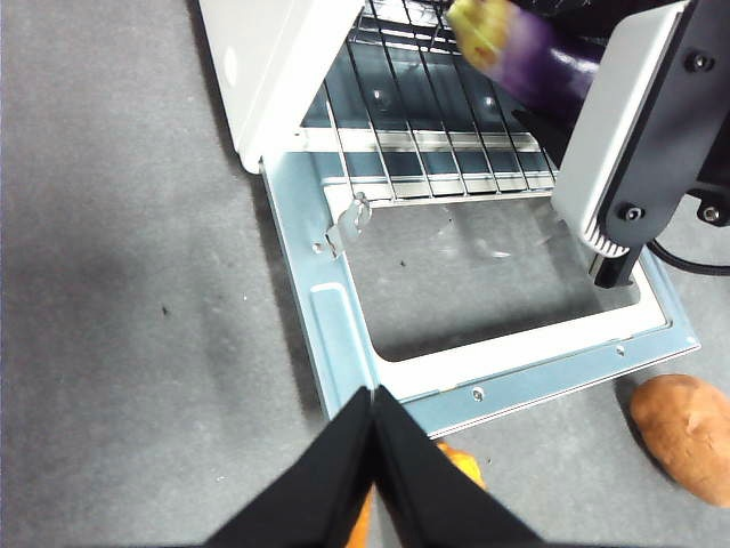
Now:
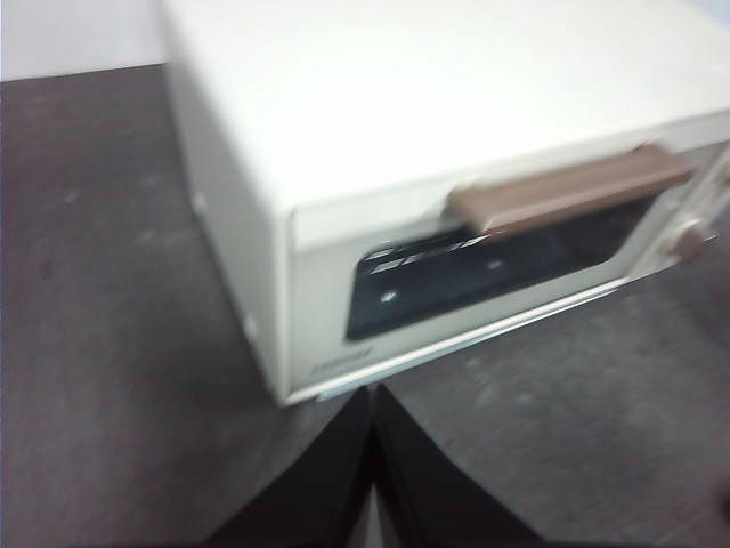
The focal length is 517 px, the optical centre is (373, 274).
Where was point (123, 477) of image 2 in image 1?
[39, 195]
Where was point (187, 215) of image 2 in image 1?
out of view
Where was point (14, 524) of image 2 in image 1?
out of view
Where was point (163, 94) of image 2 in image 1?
out of view
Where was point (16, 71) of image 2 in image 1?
out of view
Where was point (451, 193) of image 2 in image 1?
out of view
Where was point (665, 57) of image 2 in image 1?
out of view
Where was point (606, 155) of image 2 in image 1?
out of view
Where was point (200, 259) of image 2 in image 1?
out of view
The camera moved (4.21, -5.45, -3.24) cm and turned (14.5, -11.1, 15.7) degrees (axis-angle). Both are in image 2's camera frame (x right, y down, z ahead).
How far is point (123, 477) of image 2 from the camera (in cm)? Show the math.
In image 1: (39, 195)
Lens distortion: small
Corrected for the turn = (39, 195) rotated by (-14.5, 11.1, -15.7) degrees = (172, 399)
Parallax in y = 399 − 477 = -78 px
Pixels from centre = 399 − 274 = 125 px
Depth = (focal length × move down − pixels from centre × move ahead) / parallax = (517 × (-5.45) − 125 × (-3.24)) / (-78) = (-2817.65 − (-405)) / (-78) = -2412.65 / (-78) = 30.9 cm
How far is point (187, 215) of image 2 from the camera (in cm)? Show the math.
In image 1: out of view, so can't triangulate
Estimated depth ≈ 46.0 cm
